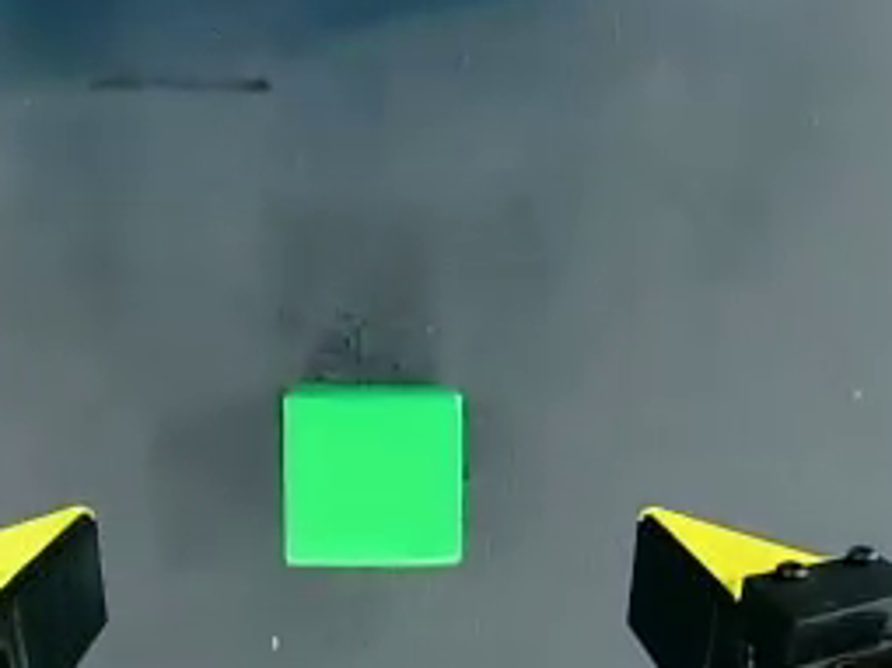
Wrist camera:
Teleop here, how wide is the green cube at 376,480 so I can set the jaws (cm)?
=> I'd say 3 cm.
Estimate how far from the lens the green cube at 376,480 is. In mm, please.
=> About 116 mm from the camera.
